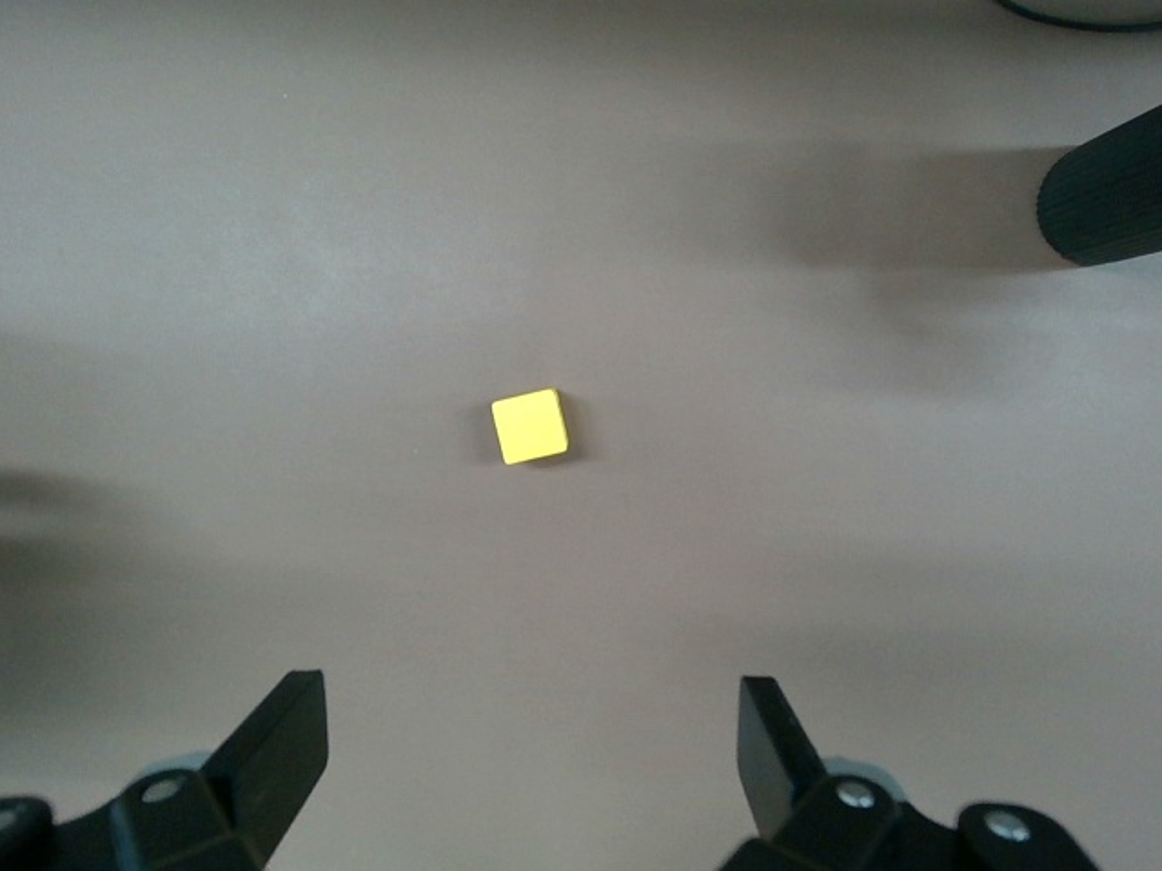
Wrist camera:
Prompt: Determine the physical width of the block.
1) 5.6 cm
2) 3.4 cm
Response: 1)

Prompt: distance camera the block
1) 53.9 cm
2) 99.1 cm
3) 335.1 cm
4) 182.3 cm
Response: 1)

